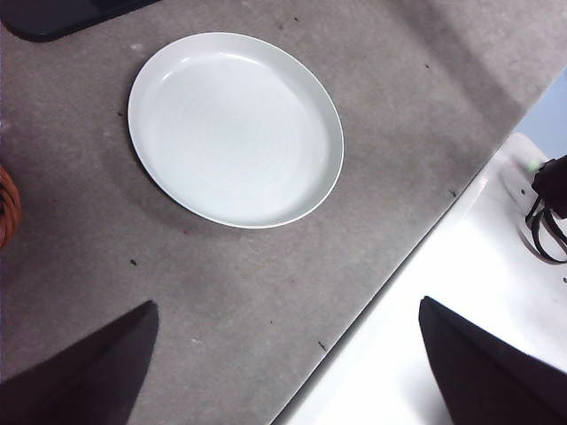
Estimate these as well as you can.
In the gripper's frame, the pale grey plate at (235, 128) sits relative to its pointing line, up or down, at 0.016 m up.
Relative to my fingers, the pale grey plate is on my left.
